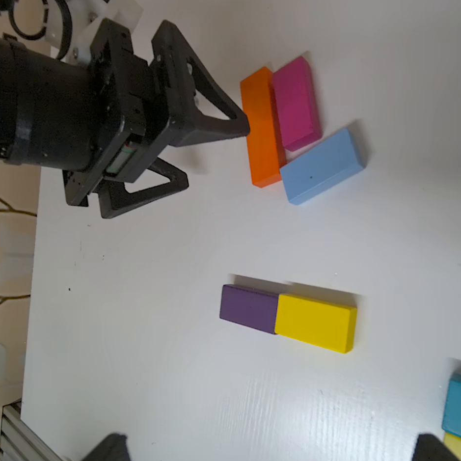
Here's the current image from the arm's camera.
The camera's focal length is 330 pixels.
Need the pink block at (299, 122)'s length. close to 6.4 cm
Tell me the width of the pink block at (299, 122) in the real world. That'd be about 3.2 cm.
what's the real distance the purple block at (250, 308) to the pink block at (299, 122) roughly 14.3 cm
